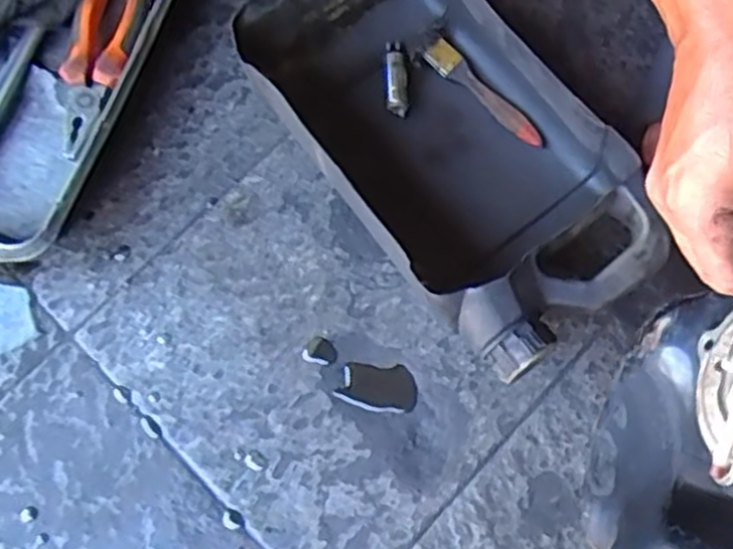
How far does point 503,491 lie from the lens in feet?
1.72

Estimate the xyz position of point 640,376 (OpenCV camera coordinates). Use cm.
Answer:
(15.5, 5.8, 39.8)

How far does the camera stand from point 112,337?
0.61 m

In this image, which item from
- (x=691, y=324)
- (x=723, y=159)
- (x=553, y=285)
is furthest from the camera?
(x=553, y=285)

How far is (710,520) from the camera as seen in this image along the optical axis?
31.4cm

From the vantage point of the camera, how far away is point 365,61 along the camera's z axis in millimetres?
628

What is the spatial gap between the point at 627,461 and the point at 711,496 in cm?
8.3

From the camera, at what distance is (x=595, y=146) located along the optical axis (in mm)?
520

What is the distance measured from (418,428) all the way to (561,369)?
0.11m

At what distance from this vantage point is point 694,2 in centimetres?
28.9

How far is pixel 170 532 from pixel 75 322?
17.6cm

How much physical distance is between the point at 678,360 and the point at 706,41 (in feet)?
0.55

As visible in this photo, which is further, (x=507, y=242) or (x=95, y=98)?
(x=95, y=98)

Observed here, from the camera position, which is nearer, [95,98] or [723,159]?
[723,159]

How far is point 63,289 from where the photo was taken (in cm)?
62.3

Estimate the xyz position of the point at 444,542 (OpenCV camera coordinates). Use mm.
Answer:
(57, 187, 523)

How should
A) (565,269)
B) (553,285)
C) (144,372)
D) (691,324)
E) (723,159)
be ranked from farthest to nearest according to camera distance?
(144,372) > (565,269) > (553,285) > (691,324) > (723,159)

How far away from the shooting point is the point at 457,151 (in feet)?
1.95

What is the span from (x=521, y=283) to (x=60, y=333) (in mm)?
360

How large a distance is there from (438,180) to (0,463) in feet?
1.25

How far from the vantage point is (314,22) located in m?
0.58

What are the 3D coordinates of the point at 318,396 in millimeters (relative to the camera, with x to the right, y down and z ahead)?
(-32, 90, 566)
